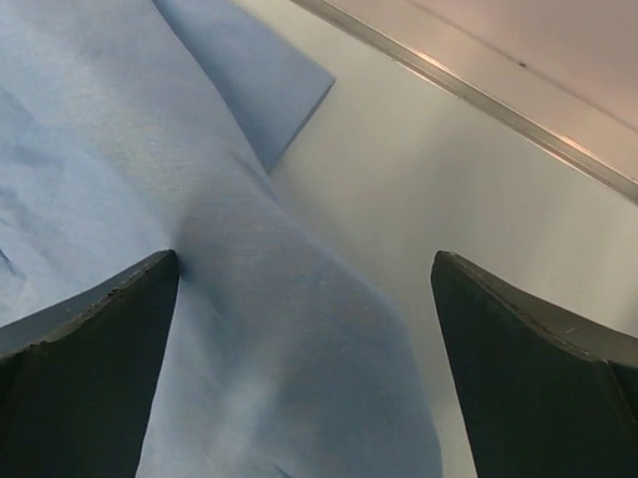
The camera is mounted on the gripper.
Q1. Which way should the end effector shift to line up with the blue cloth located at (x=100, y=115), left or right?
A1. Confirmed: left.

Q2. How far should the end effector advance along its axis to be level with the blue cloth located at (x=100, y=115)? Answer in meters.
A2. 0.042 meters ahead.

